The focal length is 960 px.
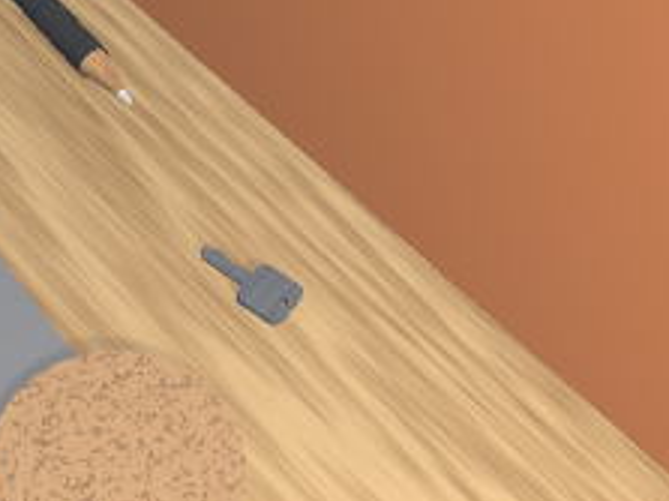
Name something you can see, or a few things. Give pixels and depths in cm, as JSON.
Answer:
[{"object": "coaster", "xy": [115, 472], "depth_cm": 35.8}, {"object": "key", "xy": [259, 286], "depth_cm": 42.6}, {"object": "marker", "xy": [61, 28], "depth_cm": 47.1}]

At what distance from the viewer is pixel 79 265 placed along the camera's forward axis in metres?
0.415

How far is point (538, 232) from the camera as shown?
0.755 metres

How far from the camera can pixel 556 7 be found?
0.646m

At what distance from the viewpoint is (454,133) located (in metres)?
0.761

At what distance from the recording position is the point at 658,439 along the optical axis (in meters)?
0.780
